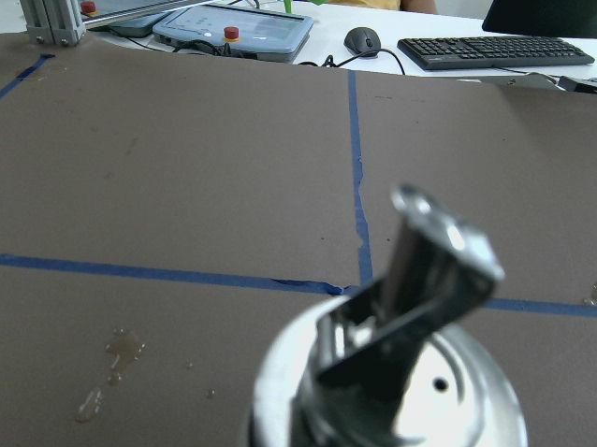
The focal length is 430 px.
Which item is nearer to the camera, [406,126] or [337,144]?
[337,144]

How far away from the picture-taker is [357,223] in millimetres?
370

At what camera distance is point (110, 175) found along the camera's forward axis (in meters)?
0.392

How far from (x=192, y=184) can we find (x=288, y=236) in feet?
0.351

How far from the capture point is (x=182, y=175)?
0.401 meters

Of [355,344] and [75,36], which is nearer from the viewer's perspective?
[355,344]

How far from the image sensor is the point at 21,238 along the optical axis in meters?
0.326

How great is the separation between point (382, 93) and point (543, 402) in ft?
1.357

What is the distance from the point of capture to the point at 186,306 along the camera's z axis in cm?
29.3

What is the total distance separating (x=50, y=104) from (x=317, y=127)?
29.6 cm

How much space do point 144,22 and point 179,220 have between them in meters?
0.705

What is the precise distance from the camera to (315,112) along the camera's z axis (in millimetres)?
512

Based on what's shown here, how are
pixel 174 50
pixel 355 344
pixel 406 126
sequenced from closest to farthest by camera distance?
pixel 355 344, pixel 406 126, pixel 174 50

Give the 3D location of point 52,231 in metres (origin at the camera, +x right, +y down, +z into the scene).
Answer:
(-0.190, 0.006, 0.334)

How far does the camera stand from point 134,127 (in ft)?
1.491

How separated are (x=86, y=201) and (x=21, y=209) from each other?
0.158 ft

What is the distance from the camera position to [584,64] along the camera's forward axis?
0.991 metres

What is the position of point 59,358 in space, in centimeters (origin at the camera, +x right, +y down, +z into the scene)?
(-14.2, 8.0, 25.7)

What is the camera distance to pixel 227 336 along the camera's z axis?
0.913 ft

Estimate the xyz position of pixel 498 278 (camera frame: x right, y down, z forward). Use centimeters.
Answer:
(14.9, 4.1, 32.3)

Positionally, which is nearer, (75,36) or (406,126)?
(406,126)

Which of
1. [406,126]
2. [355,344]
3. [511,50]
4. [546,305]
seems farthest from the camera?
[511,50]

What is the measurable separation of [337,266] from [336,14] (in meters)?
0.980
